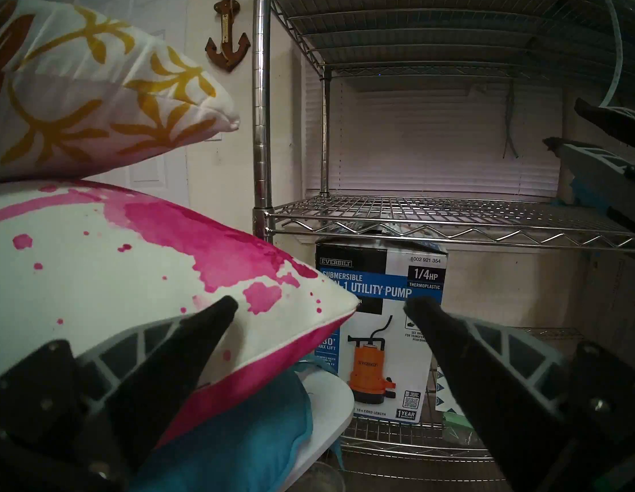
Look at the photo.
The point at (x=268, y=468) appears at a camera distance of 7 inches.
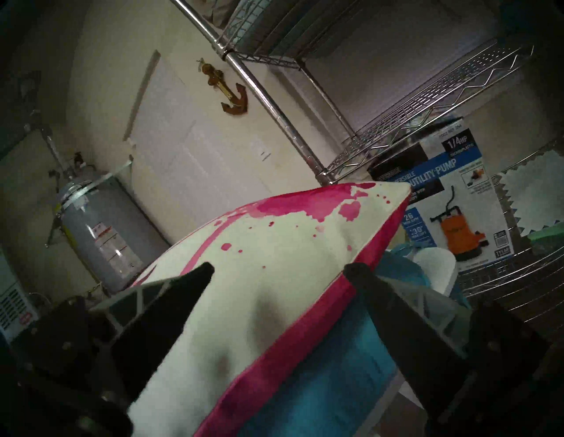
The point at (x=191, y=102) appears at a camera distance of 44 inches.
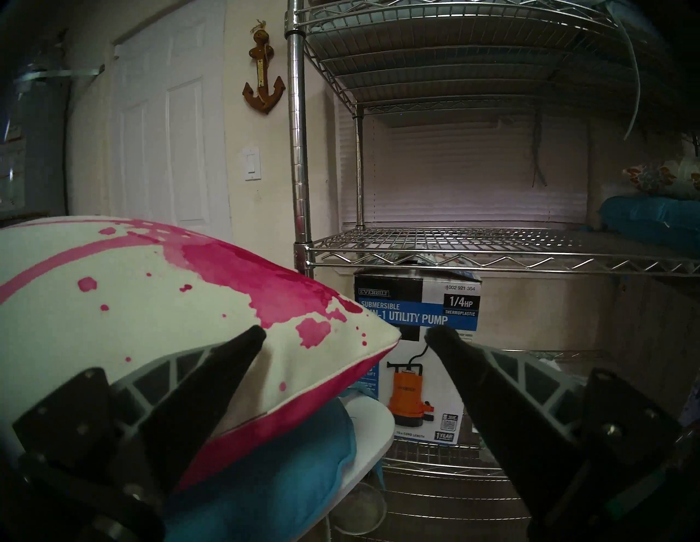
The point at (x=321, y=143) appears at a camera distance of 34 inches.
